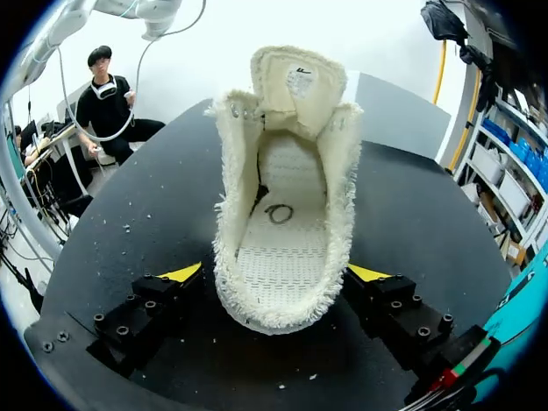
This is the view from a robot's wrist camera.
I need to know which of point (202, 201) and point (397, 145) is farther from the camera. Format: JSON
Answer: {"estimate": "point (397, 145)"}
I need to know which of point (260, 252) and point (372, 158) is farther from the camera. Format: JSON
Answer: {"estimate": "point (372, 158)"}
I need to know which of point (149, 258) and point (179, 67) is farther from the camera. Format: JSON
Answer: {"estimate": "point (179, 67)"}
